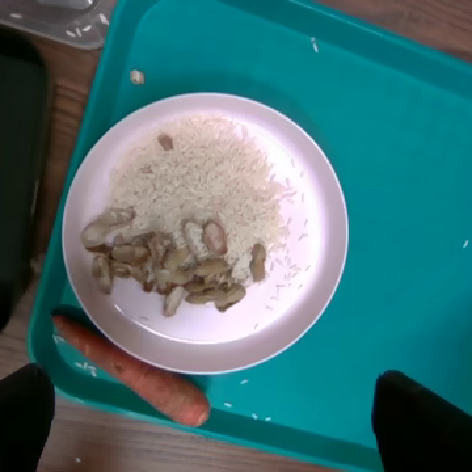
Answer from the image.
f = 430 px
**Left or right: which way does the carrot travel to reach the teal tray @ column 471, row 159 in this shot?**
right

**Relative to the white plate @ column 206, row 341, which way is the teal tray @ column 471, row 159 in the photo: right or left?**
right

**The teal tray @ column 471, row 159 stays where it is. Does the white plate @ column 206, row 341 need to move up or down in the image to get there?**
up

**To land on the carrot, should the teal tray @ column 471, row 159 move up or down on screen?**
down

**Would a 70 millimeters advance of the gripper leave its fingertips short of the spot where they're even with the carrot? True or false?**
true

